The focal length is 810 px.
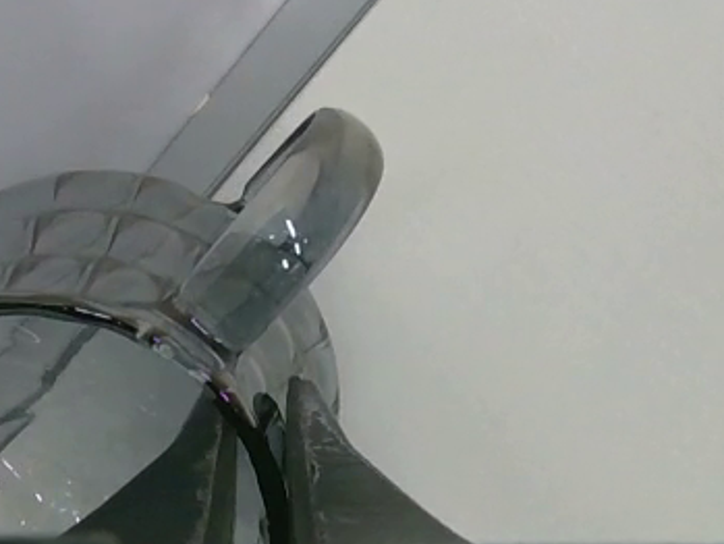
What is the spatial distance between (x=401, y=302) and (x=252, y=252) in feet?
0.181

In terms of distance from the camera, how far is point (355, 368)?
0.613ft

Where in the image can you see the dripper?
(52, 314)

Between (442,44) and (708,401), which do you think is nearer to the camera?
(708,401)

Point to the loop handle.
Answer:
[308,189]

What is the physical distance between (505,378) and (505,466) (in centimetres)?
1.8

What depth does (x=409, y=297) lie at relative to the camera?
0.182 meters

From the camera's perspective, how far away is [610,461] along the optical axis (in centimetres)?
16.6

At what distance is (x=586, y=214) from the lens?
6.62 inches

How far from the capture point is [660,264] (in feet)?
0.534

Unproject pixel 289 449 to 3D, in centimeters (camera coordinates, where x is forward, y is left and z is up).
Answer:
(10.8, 1.0, -2.4)

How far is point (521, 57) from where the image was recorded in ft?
0.570

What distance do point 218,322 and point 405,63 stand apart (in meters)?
0.081

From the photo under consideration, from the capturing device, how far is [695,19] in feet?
0.529

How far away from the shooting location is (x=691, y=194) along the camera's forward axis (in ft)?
0.528

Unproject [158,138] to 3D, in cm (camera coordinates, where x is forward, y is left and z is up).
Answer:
(20.6, 5.3, 3.5)

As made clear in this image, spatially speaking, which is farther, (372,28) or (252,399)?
(372,28)

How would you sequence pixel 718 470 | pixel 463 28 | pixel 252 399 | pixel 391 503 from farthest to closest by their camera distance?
pixel 463 28 → pixel 718 470 → pixel 252 399 → pixel 391 503
